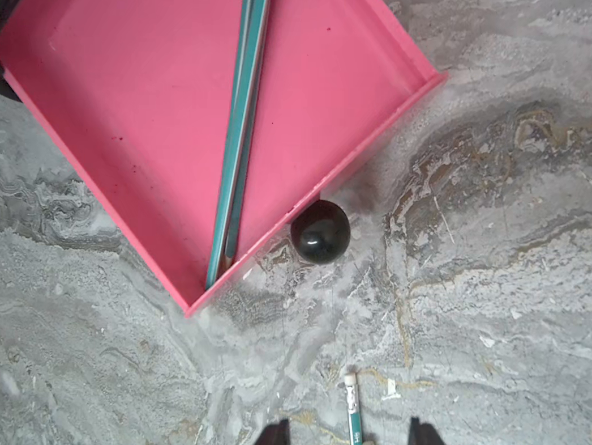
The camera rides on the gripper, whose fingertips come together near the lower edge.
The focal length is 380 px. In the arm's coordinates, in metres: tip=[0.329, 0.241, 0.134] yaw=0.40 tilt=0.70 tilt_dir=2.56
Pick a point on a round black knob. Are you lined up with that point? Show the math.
Round black knob: pixel (318, 227)
Where the gripper would land, going straight down: (450, 349)
Offset right in the picture ≈ -0.050 m
Offset up in the picture ≈ 0.058 m
Picture right, in the arm's axes = (cos(yaw), sin(yaw)) = (cos(0.40), sin(0.40)) = (0.921, 0.389)
Picture up, in the arm's axes = (-sin(yaw), cos(yaw)) = (-0.389, 0.921)
Move = offset right * picture right + offset up * picture up = -0.050 * (0.921, 0.389) + 0.058 * (-0.389, 0.921) = (-0.069, 0.034) m
Goal = tip + move = (0.329, 0.241) + (-0.069, 0.034) = (0.260, 0.275) m
Length of the move = sqrt((-0.069)^2 + 0.034^2) = 0.077 m
Lined up (within 0.02 m)? 0.077 >= 0.02, so no
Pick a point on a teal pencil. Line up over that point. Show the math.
Teal pencil: pixel (348, 378)
Where the gripper would land, going straight down: (450, 349)
Offset right in the picture ≈ -0.059 m
Offset up in the picture ≈ -0.021 m
Picture right, in the arm's axes = (cos(yaw), sin(yaw)) = (cos(0.40), sin(0.40)) = (0.921, 0.389)
Picture up, in the arm's axes = (-sin(yaw), cos(yaw)) = (-0.389, 0.921)
Move = offset right * picture right + offset up * picture up = -0.059 * (0.921, 0.389) + (-0.021) * (-0.389, 0.921) = (-0.046, -0.042) m
Goal = tip + move = (0.329, 0.241) + (-0.046, -0.042) = (0.283, 0.199) m
Length of the move = sqrt((-0.046)^2 + (-0.042)^2) = 0.062 m
Lined up to begin with (within 0.02 m)? 0.062 >= 0.02, so no
